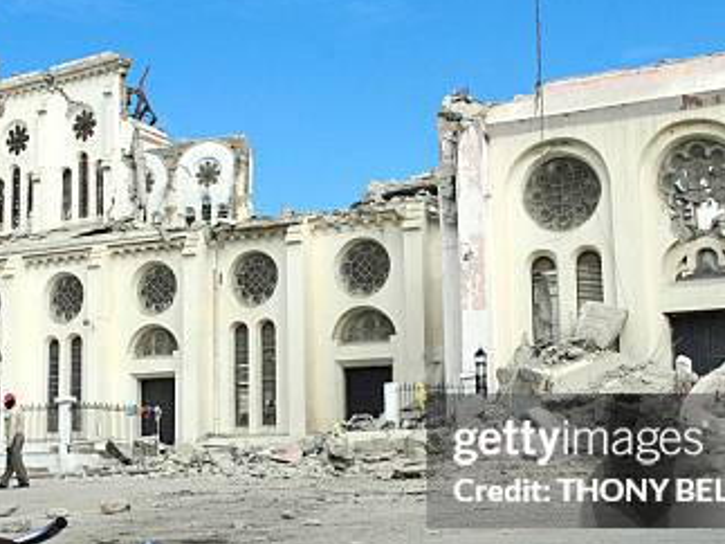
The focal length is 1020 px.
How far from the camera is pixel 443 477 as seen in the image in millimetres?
15642

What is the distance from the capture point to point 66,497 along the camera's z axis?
49.4 feet

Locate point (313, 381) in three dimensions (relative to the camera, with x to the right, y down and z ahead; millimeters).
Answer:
(-1532, 3369, 31442)

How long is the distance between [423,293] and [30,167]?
21744mm

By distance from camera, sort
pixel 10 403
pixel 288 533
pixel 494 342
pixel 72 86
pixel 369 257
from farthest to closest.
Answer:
pixel 72 86 → pixel 369 257 → pixel 494 342 → pixel 10 403 → pixel 288 533

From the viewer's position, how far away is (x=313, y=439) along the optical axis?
84.4 ft

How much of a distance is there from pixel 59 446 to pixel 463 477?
42.1 feet

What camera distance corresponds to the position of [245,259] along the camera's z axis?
33132 mm

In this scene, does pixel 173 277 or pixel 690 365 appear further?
pixel 173 277

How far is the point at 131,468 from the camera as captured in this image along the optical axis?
22827 millimetres

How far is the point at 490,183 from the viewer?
26.5 metres

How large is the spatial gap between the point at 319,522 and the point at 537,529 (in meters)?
2.33

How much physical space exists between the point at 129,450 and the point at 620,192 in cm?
1391

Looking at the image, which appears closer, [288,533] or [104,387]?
[288,533]

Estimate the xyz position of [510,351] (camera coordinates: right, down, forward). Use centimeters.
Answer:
(371, 201, 2589)

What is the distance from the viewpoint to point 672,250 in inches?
1001

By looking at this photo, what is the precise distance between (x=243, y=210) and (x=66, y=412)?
13519mm

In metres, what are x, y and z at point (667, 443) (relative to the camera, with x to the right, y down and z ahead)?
(4.44, 2.51, 15.07)

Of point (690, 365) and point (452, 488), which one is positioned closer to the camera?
point (452, 488)

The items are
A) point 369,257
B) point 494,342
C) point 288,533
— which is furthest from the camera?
point 369,257

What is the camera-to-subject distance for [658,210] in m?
25.6

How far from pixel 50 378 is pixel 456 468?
23159 mm

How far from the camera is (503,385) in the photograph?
2364 centimetres
